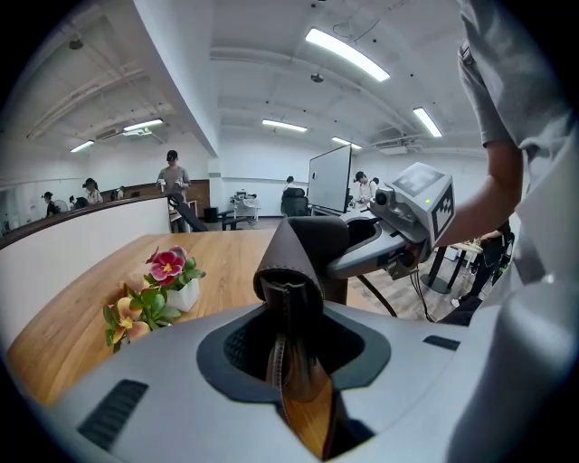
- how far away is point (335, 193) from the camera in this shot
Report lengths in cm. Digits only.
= 187.2
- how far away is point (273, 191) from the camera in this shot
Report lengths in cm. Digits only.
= 471.8
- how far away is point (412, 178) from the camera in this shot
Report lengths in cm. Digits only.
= 13.6
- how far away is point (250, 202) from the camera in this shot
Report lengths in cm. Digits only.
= 439.0
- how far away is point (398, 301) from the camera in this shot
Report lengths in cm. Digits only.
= 124.6
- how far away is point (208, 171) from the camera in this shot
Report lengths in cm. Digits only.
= 382.4
